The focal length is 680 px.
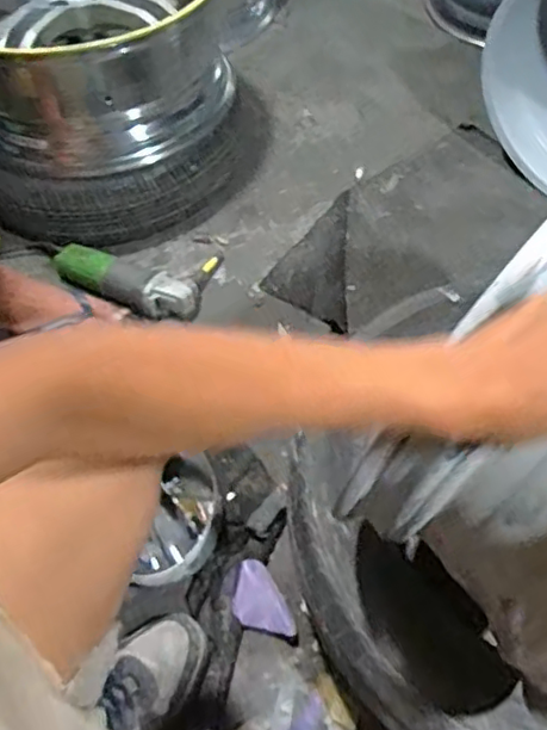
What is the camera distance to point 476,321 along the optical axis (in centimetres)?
43.5

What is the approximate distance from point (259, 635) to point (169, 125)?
75.2 cm

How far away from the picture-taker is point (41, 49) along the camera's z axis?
91.5 cm

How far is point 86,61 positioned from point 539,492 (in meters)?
0.836

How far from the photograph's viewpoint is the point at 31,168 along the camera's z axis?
1113 millimetres

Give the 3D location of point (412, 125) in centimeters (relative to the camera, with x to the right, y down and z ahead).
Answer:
(27.9, -47.8, 129.5)

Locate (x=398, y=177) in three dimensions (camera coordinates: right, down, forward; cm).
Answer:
(23.4, -35.2, 122.6)

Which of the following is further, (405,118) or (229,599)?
(405,118)

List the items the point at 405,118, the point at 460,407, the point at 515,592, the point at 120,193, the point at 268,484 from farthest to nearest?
the point at 405,118, the point at 120,193, the point at 268,484, the point at 515,592, the point at 460,407

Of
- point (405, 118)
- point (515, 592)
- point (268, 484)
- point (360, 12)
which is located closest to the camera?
point (515, 592)

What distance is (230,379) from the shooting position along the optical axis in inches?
14.77

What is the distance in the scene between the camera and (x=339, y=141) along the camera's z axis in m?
1.302

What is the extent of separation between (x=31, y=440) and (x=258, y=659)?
554 mm

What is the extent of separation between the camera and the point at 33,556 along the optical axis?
0.502 meters

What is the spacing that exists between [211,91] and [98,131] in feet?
0.715

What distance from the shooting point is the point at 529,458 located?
46.6cm

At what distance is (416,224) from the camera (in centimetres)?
115.9

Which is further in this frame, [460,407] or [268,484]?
[268,484]

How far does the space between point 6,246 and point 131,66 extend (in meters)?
0.429

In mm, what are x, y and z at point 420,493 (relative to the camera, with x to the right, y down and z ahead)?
(105, 88, 504)

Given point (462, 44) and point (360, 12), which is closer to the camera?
point (462, 44)

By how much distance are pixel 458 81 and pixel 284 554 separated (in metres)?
1.002

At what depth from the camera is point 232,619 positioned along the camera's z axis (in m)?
0.838
